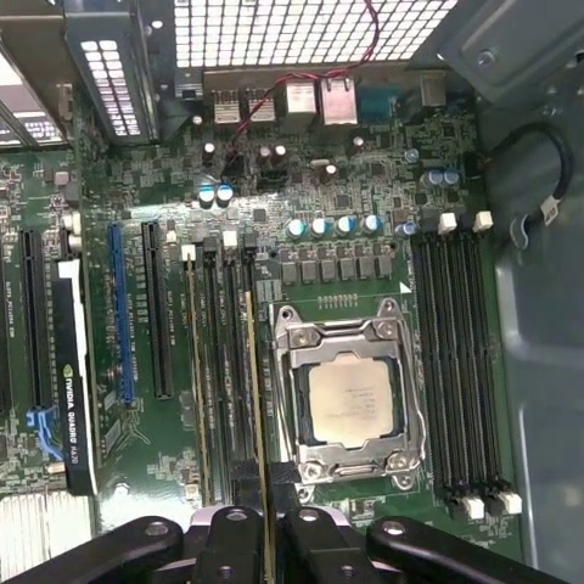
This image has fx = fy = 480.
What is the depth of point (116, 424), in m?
0.210
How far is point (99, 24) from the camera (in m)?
0.149
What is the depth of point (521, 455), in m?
0.258
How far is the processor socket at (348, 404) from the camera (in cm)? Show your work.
Physical size ≈ 8.3 cm
Opposite edges: (343, 320), (354, 479)
Size in the image = √((354 − 343)² + (479 − 320)²) = 159 px
Distance = focal length × physical size ÷ size in the image = 480 × 8.3 ÷ 159 = 25.1 cm
